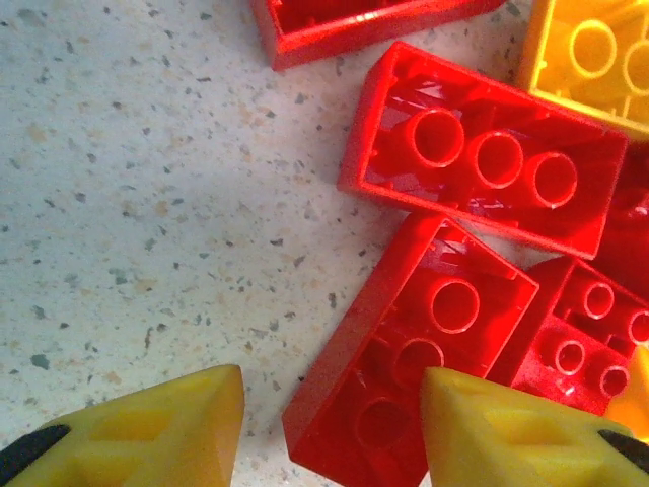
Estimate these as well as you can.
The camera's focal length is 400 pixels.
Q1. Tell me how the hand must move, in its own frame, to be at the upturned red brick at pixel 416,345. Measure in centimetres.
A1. 2.0 centimeters right, 1.1 centimeters up, 0.3 centimeters forward.

